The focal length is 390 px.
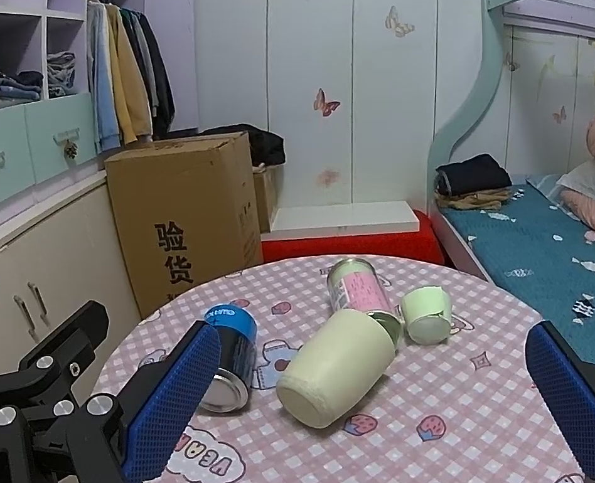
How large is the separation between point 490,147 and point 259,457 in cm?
184.8

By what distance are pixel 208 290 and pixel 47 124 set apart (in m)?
0.868

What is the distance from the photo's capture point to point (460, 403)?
33.5cm

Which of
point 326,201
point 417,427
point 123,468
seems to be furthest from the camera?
point 326,201

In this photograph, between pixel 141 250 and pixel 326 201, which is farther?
pixel 326 201

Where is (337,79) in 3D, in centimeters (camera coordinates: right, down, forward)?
(16.6, -75.0, 167.5)

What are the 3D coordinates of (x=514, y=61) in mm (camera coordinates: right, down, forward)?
(1037, -891, 1521)

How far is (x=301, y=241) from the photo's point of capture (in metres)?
1.617

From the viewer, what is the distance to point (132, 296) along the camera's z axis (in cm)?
136.8

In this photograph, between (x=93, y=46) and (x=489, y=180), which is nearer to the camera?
(x=93, y=46)

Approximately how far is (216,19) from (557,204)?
1856mm

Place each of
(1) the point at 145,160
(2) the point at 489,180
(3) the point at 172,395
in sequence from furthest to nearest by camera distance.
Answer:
(2) the point at 489,180 → (1) the point at 145,160 → (3) the point at 172,395

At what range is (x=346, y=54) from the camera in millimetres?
1622

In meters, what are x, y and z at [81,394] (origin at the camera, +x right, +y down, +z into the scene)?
(-0.682, 0.468, 0.984)

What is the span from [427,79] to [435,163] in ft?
1.353

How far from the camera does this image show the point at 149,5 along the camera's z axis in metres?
1.487

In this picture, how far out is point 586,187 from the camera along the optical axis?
1300 mm

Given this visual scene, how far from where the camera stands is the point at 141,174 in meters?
1.152

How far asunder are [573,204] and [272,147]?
4.456ft

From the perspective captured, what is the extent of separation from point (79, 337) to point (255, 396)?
28.5 cm

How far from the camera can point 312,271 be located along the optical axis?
63.1 centimetres

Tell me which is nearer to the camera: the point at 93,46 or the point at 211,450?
the point at 211,450

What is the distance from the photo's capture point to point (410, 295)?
435 mm
